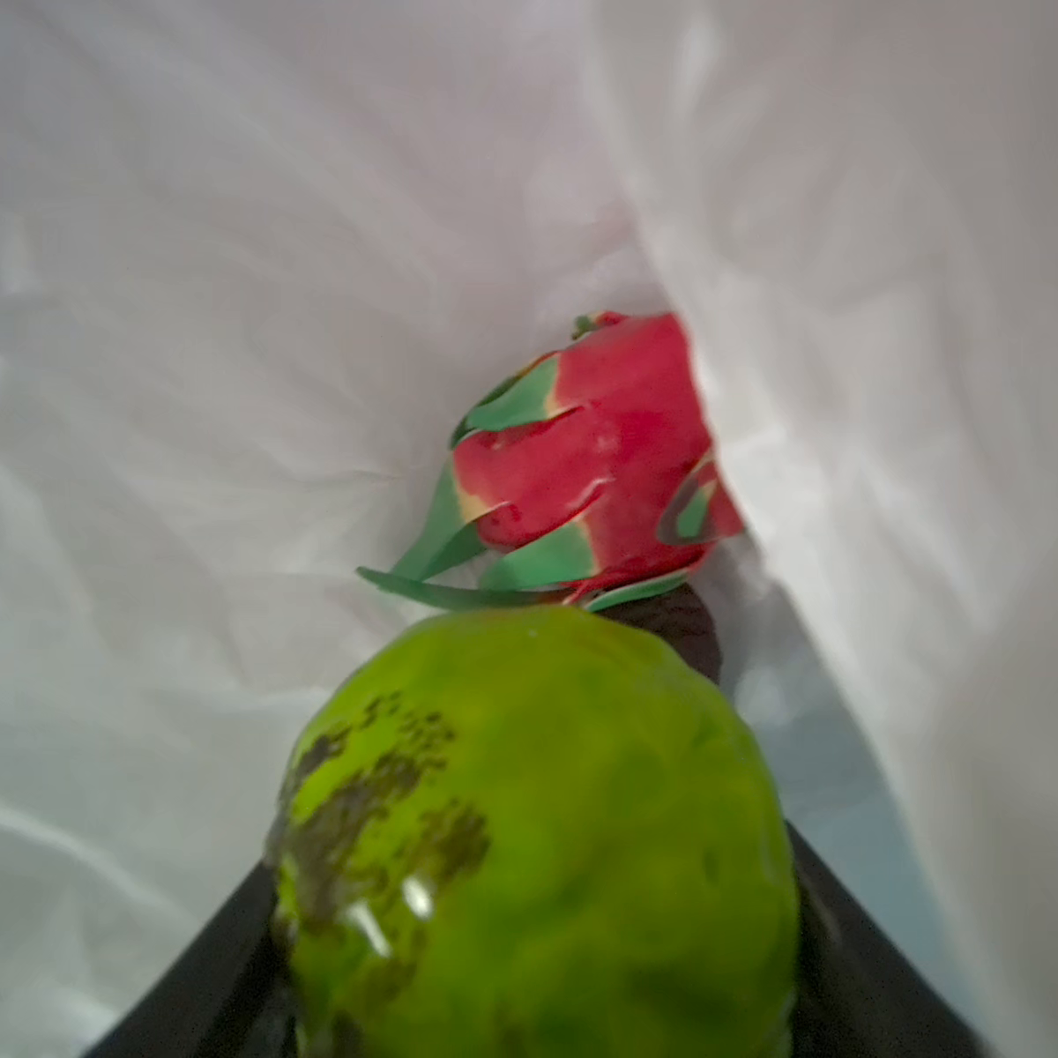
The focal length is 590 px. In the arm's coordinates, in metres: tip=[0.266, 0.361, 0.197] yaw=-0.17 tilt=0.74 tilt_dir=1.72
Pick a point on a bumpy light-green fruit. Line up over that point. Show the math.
Bumpy light-green fruit: pixel (529, 846)
Going straight down, the gripper lands at: (537, 851)
Offset right in the picture ~ 0.008 m
Offset up in the picture ~ 0.011 m
Picture right, in the arm's axes = (cos(yaw), sin(yaw)) = (cos(-0.17), sin(-0.17)) = (0.986, -0.169)
Picture up, in the arm's axes = (-sin(yaw), cos(yaw)) = (0.169, 0.986)
Move = offset right * picture right + offset up * picture up = 0.008 * (0.986, -0.169) + 0.011 * (0.169, 0.986) = (0.010, 0.009) m
New position = tip + move = (0.266, 0.361) + (0.010, 0.009) = (0.276, 0.370) m
Distance to move = sqrt(0.010**2 + 0.009**2) = 0.013 m
Lined up to begin with (within 0.02 m)? 0.013 < 0.02, so yes
